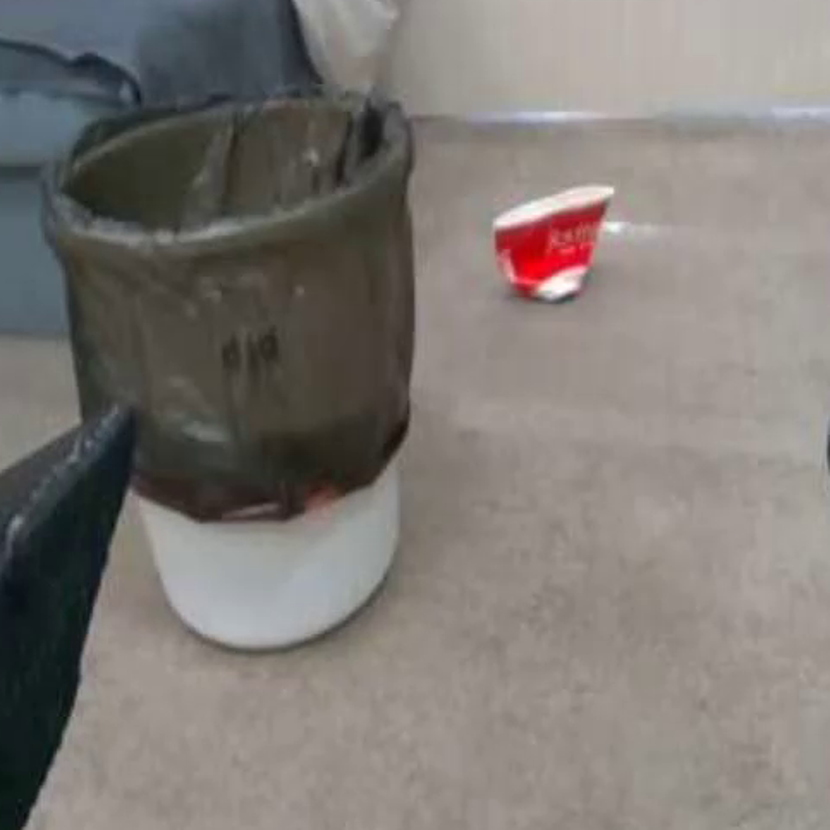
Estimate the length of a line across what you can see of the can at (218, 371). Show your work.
Actual size ~ 21.9 cm
Edges: (78, 374), (410, 369)
Size in pixels = sqrt((410 - 78)**2 + (374 - 369)**2) = 332 px
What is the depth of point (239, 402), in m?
0.506
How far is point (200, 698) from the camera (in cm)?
57.5
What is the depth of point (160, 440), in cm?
52.0
